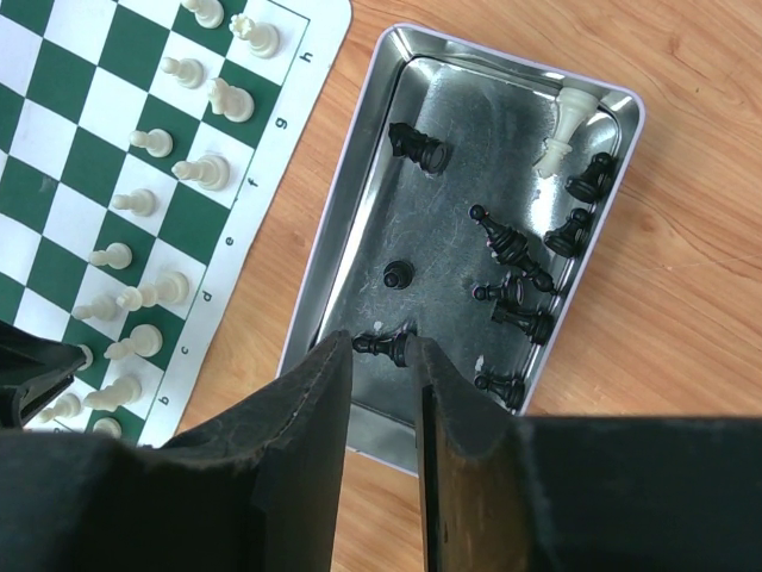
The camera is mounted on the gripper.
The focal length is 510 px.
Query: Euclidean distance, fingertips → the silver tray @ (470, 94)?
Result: roughly 16.0 centimetres
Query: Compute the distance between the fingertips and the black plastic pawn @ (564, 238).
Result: roughly 13.5 centimetres
